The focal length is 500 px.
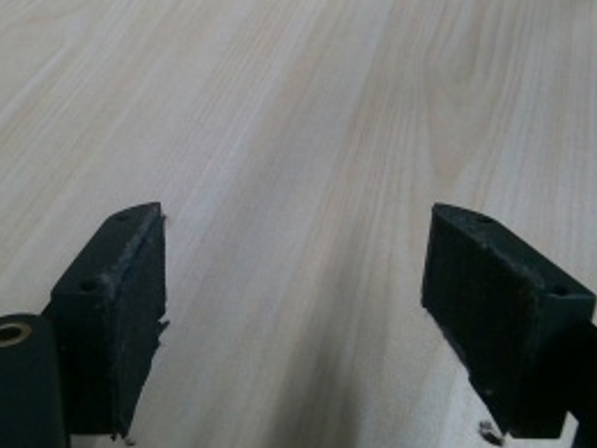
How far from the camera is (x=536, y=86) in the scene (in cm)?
20.3

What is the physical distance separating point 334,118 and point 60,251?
0.348 feet

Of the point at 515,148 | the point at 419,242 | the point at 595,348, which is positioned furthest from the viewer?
the point at 515,148

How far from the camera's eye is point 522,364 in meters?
0.077

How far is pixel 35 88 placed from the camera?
7.25 inches

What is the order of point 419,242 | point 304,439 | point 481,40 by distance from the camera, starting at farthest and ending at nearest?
point 481,40 → point 419,242 → point 304,439

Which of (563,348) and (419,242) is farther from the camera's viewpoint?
(419,242)

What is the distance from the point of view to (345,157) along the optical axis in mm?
177

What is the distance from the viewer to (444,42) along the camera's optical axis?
0.701 feet

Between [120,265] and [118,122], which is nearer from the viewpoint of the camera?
[120,265]

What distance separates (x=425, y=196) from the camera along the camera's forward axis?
6.71 inches

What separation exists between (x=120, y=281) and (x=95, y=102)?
13.3cm

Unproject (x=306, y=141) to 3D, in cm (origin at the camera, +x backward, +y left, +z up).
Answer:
(-17.9, -0.2, 3.0)

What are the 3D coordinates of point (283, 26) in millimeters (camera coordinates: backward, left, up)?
(-213, 7, 85)

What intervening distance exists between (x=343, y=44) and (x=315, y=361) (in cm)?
13.4

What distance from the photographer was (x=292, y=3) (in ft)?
0.729

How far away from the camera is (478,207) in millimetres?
169

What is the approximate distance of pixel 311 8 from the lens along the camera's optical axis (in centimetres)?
22.1

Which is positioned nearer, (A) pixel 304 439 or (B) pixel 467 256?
(B) pixel 467 256

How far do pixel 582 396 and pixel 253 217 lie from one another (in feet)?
0.346

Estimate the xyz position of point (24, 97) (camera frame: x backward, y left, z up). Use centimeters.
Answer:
(-18.1, 10.6, 4.9)

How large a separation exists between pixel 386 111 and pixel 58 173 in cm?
12.1

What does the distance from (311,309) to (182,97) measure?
96 mm
